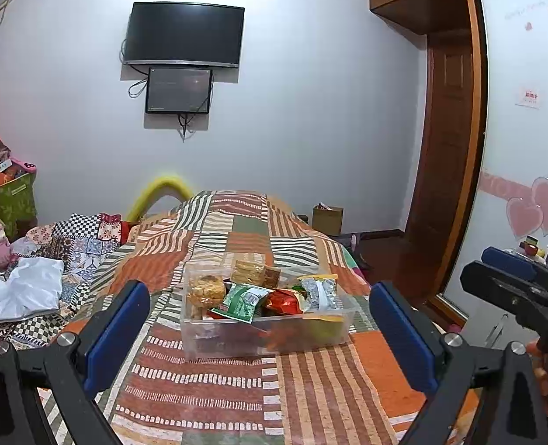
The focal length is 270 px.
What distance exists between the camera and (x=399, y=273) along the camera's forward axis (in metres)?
1.90

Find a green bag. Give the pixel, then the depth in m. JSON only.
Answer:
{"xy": [241, 301], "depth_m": 0.346}

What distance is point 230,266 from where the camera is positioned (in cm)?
56.0

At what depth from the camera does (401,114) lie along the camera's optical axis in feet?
6.69

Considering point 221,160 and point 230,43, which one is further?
point 221,160

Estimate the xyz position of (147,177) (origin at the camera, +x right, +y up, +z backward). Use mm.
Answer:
(-812, 282, -1569)

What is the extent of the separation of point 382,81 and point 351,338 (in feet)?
6.99

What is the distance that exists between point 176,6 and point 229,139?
97.1cm

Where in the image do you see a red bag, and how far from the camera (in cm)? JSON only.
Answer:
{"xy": [282, 300], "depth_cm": 37.5}

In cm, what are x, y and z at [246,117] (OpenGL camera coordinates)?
(-17.4, 68.0, -164.9)

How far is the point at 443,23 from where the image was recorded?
1.41m

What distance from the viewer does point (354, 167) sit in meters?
2.06

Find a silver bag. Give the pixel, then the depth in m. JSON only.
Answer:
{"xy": [318, 294], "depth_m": 0.383}

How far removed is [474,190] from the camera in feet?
3.76

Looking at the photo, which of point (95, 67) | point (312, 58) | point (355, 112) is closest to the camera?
point (95, 67)

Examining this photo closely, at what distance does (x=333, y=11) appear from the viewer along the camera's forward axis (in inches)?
59.98

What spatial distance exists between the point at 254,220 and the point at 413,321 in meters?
0.77

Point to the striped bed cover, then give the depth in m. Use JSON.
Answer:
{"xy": [216, 395], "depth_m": 0.275}

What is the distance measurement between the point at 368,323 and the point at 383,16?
240.7cm

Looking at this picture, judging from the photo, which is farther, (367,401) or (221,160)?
(221,160)

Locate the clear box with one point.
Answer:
(264, 329)

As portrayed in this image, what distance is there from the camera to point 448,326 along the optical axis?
1.23 metres
